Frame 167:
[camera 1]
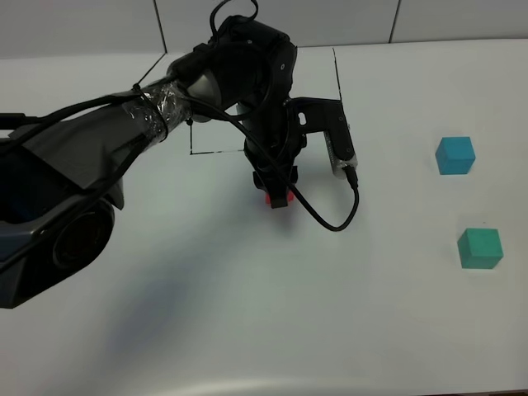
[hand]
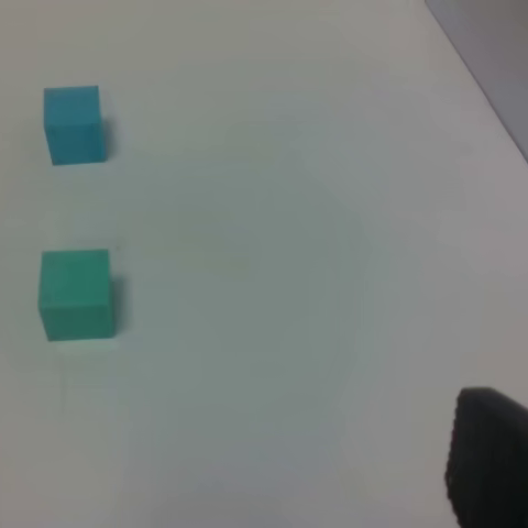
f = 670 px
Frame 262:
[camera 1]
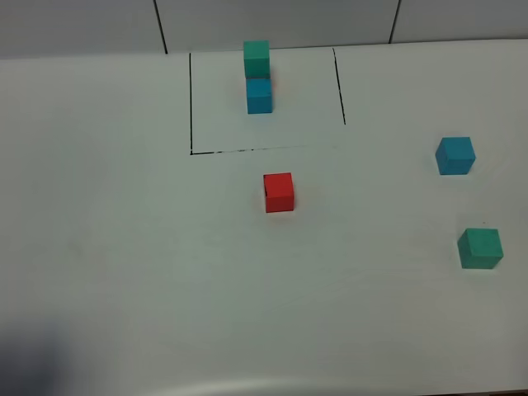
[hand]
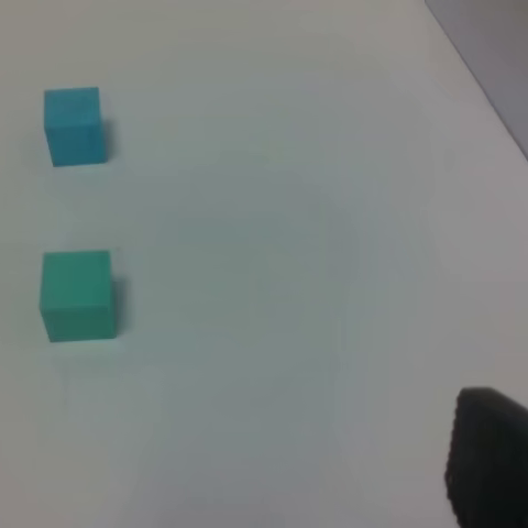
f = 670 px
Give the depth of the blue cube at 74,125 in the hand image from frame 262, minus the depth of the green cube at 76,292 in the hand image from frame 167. 89 millimeters
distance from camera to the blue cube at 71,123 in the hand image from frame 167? roughly 473 millimeters
